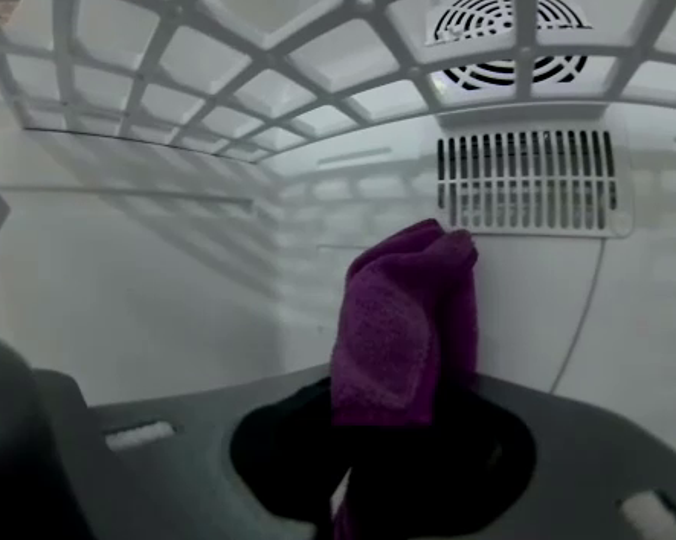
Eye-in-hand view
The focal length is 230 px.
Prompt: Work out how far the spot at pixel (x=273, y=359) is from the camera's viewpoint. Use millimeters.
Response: 187

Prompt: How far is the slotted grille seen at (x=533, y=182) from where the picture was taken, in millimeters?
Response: 73

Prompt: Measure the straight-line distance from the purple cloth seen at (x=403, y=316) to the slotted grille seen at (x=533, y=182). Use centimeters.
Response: 8.3

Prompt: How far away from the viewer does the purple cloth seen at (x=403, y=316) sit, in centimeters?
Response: 8.2

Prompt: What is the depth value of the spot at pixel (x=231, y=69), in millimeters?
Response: 61

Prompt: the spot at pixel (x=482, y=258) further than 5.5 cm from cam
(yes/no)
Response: yes

